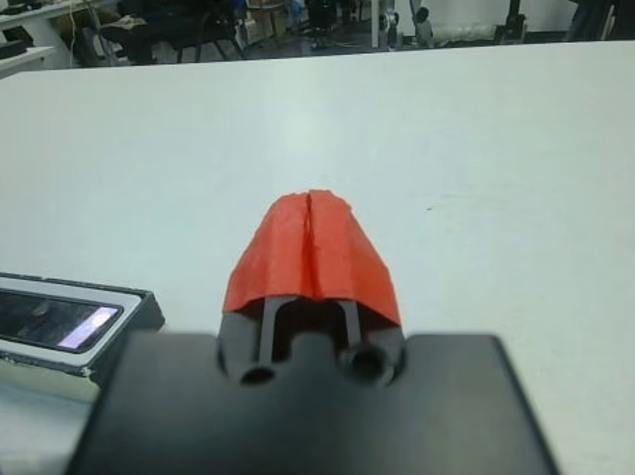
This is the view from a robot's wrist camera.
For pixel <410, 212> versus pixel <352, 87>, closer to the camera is pixel <410, 212>.
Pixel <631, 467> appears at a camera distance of 130 millimeters.
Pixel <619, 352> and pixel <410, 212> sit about 138 millimeters from each other.
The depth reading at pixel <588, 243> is 227 millimeters.
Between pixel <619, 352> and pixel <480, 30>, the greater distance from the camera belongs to pixel <480, 30>.
